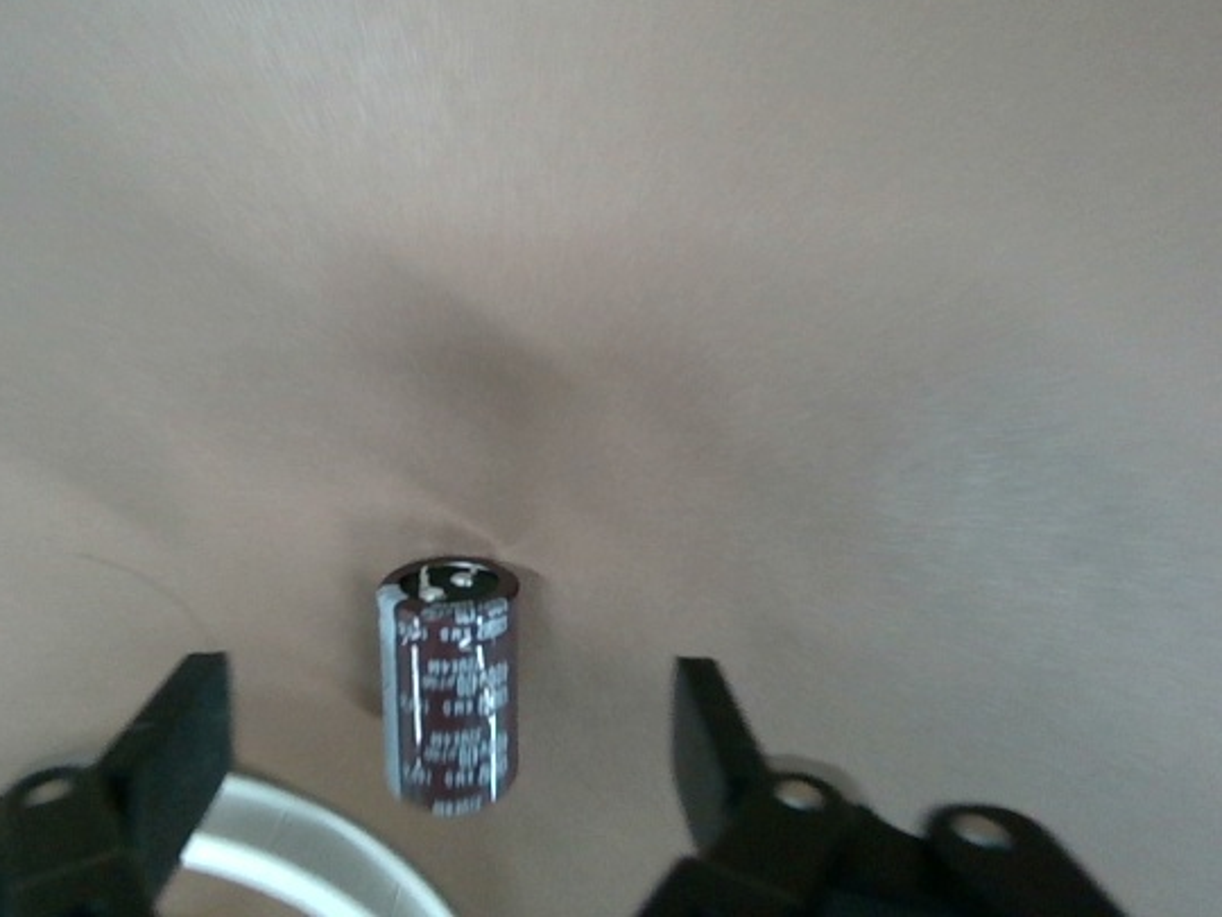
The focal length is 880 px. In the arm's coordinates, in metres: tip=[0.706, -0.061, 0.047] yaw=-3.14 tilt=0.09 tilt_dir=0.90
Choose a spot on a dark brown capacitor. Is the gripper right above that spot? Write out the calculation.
Dark brown capacitor: pixel (444, 610)
Going straight down, the gripper lands at: (459, 670)
Gap right in the picture ≈ -0.003 m
Gap up in the picture ≈ 0.012 m
Picture right, in the arm's axes = (cos(yaw), sin(yaw)) = (cos(-3.14), sin(-3.14)) = (-1.000, -0.002)
Picture up, in the arm's axes = (-sin(yaw), cos(yaw)) = (0.002, -1.000)
Move = gap right × picture right + gap up × picture up = -0.003 × (-1.000, -0.002) + 0.012 × (0.002, -1.000) = (0.003, -0.012) m
Goal = tip + move = (0.706, -0.061) + (0.003, -0.012) = (0.709, -0.073) m
Distance to move = √(0.003² + (-0.012)²) = 0.012 m
Lined up (within 0.02 m)? 0.012 < 0.02, so yes
